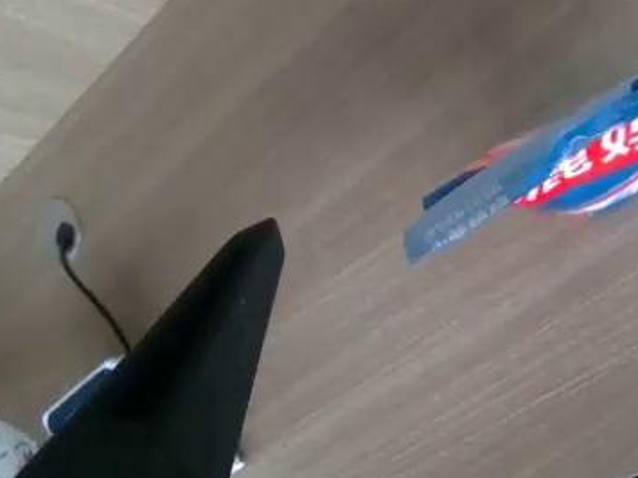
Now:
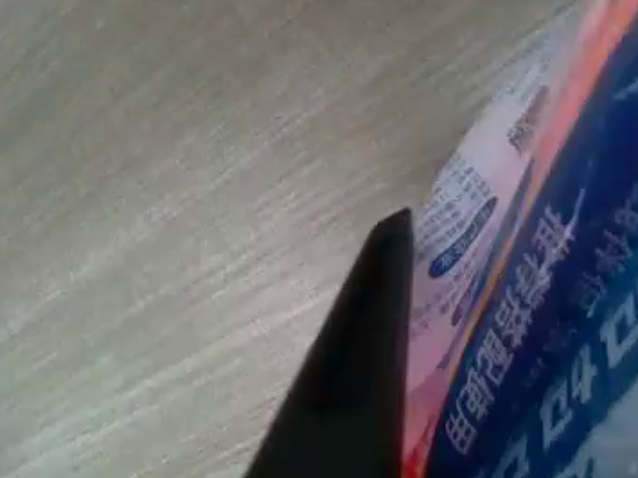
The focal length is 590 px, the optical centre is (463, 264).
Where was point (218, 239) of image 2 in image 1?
[387, 192]
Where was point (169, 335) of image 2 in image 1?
[359, 249]
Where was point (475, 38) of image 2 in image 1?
[524, 70]
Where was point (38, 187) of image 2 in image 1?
[285, 175]
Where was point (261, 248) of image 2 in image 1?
[411, 194]
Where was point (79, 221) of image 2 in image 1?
[308, 192]
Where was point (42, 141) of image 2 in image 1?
[288, 150]
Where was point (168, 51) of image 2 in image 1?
[359, 94]
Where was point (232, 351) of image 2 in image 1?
[395, 254]
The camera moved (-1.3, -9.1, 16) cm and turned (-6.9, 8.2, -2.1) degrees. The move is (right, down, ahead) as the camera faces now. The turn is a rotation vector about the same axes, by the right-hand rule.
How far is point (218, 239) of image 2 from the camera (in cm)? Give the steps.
In image 1: (387, 192)
Lens distortion: small
Without the rotation = (387, 192) rotated by (6.9, -8.2, 2.1) degrees = (300, 111)
Shift in y = 111 - 239 = -128 px
Pixels from centre = 111 - 264 = -153 px
Depth = (focal length * move down - pixels from centre * move ahead) / shift = (590 * (-9.1) - (-153) * 16) / (-128) = (-5369 - (-2448)) / (-128) = -2921 / (-128) = 22.8 cm
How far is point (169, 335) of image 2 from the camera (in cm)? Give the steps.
In image 1: (359, 249)
Lens distortion: small
Without the rotation = (359, 249) rotated by (6.9, -8.2, 2.1) degrees = (269, 170)
Shift in y = 170 - 335 = -165 px
Pixels from centre = 170 - 264 = -94 px
Depth = (focal length * move down - pixels from centre * move ahead) / shift = (590 * (-9.1) - (-94) * 16) / (-165) = (-5369 - (-1504)) / (-165) = -3865 / (-165) = 23.4 cm
